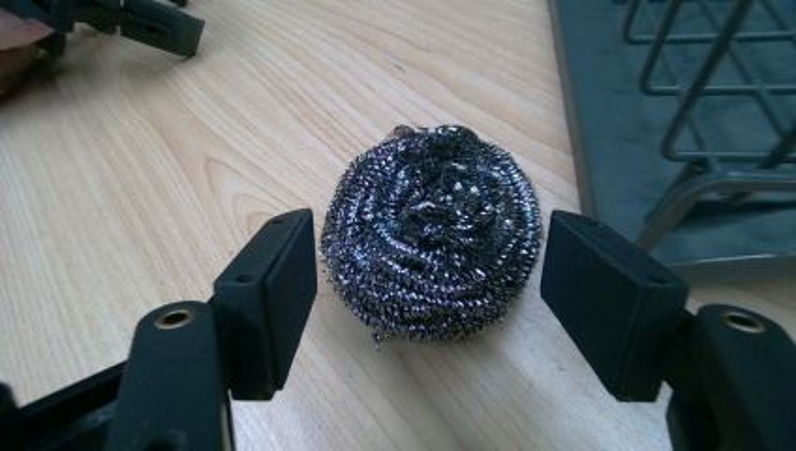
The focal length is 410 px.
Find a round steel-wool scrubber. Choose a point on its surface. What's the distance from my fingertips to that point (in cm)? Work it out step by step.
Where the fingertips would meet: at (429, 249), depth: about 11.2 cm
Round steel-wool scrubber: at (432, 235), depth: about 9.7 cm
Forward = object depth - fingertip depth = 9.7 - 11.2 = -1.5 cm
Right of the fingertips: about 0.0 cm
Down from the fingertips: about -0.4 cm
Straight-line distance = sqrt(forward^2 + right^2 + down^2) = sqrt((-1.5)^2 + 0.0^2 + (-0.4)^2) = 1.6 cm
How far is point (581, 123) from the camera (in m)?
0.16
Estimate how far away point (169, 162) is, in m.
0.20
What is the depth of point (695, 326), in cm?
6.3
